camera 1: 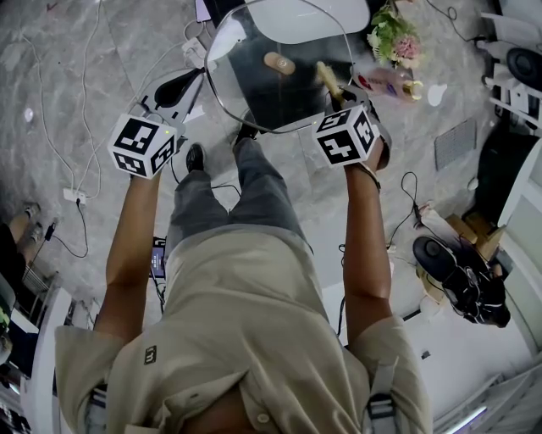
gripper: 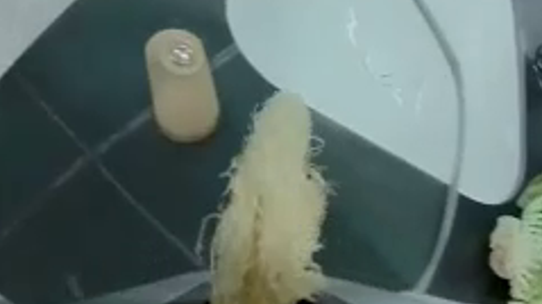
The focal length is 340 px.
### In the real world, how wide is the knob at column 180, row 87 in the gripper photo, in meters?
0.036m

